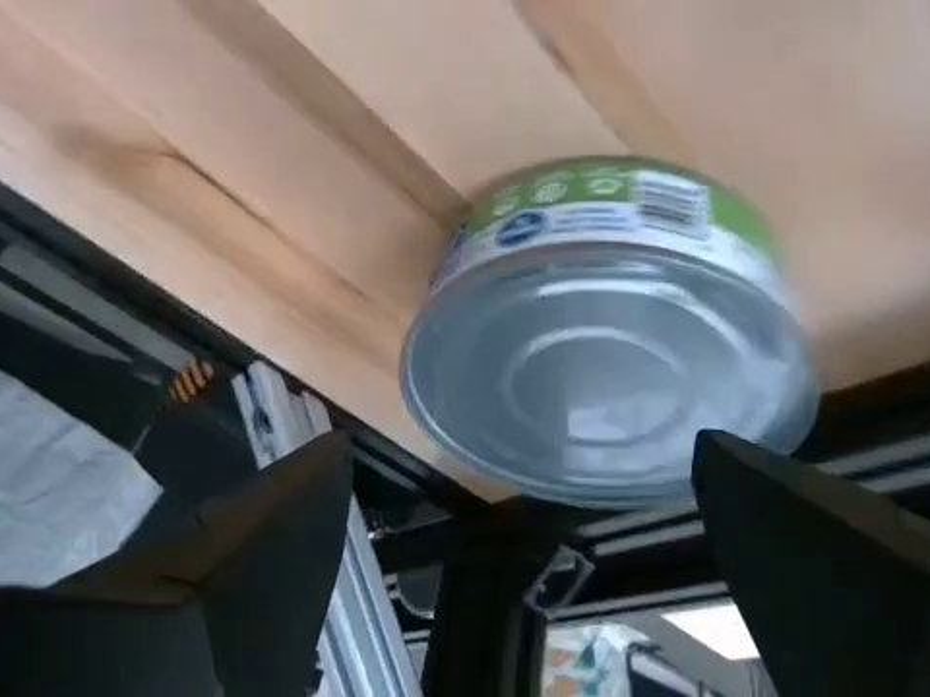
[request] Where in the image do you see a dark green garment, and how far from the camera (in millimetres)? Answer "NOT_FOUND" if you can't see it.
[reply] NOT_FOUND
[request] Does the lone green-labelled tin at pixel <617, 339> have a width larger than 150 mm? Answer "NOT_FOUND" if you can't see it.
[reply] no
